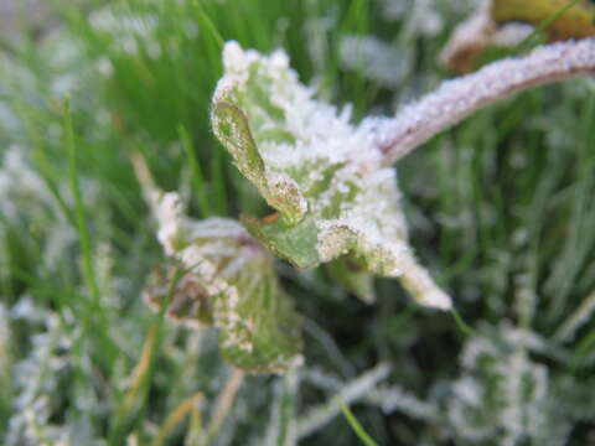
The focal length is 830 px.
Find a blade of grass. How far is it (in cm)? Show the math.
Position in the image: (195, 172)
Edges: (181, 124), (207, 216)
Apparent size = √((207 - 181)² + (216 - 124)²) = 96 px
Real size ≈ 1.5 cm
Depth = focal length · real size / apparent size = 830 · 1.5 / 96 = 13.0 cm
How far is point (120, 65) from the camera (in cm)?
17.4
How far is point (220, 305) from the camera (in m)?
0.110
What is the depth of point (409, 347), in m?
0.152
